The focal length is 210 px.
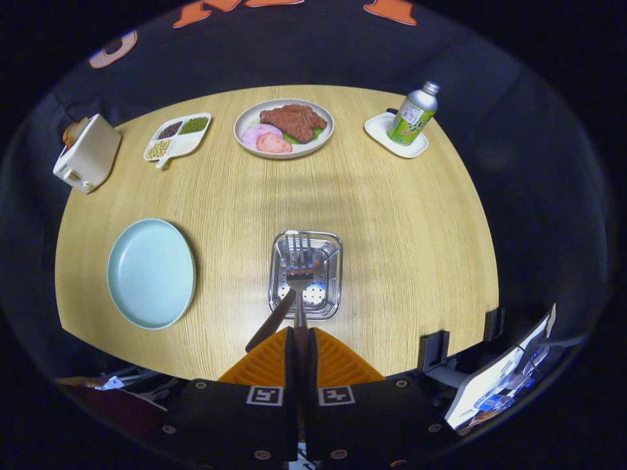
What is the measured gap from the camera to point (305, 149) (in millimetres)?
353

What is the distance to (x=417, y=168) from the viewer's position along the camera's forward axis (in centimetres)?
39.2

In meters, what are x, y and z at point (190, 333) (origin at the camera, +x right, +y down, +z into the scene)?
(-0.190, 0.174, 0.259)

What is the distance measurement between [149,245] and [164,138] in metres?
0.299

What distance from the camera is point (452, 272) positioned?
0.325m

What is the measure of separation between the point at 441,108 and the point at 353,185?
64.1 cm

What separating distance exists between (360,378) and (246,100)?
25.02 inches

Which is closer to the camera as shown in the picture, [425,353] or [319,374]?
[319,374]

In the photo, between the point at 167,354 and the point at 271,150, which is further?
the point at 271,150

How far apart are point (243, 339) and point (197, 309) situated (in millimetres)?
89

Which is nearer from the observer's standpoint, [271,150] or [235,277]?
[235,277]

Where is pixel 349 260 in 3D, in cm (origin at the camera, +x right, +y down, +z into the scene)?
(5.4, 4.4, 31.9)

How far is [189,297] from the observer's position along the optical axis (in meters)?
0.256

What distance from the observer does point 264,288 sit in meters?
0.299

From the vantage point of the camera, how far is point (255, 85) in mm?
474

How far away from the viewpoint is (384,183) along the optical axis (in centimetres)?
37.2

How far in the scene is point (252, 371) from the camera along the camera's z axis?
7.8 cm

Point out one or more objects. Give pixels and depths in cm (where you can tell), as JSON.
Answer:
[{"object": "dark utensil handle", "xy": [270, 321]}, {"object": "bottle", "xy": [413, 113], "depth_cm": 30.1}, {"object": "metal fork", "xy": [300, 264]}, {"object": "square wire cutlery holder", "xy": [335, 274]}, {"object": "small white tray", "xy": [380, 134], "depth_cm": 40.4}, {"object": "screen", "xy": [499, 378]}]
